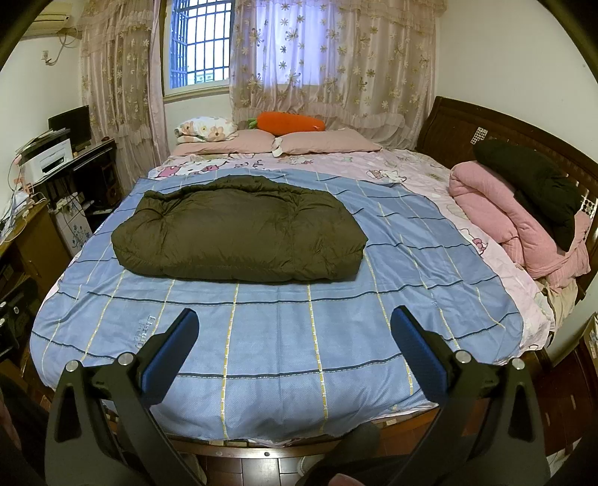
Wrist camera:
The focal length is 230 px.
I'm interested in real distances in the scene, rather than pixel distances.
Question: Work out how far the spot at x=472, y=191 is from the spot at x=183, y=200. No need to be exact. Write numbers in words.
Answer: forty-four inches

Question: Give me the depth of the spot at x=341, y=434. No need to be exact. Write numbers in words.
Answer: eleven inches

Question: Find the real distance, not the image one, between the spot at x=341, y=434 and the spot at x=373, y=58. No need to be exact. Write numbers in words.
Answer: eighty-two inches

Question: In the actual world, the spot at x=295, y=434 is how far from the spot at x=269, y=203? No need to be exact. Write numbers in words.
Answer: nineteen inches

Question: For this image, determine the depth of the spot at x=472, y=191. No need to be exact. Write numbers in words.
Answer: thirty-one inches

Question: Is the spot at x=373, y=58 less than 120 inches away from where the picture was taken?
Answer: yes

Question: For this image, determine the depth of the spot at x=269, y=203. No need to be exact. Write numbers in words.
Answer: twenty-two inches

Question: Can you tell how far the spot at x=319, y=175 is from the camera? No need to be exact. Write numbers in words.
Answer: thirty-nine inches

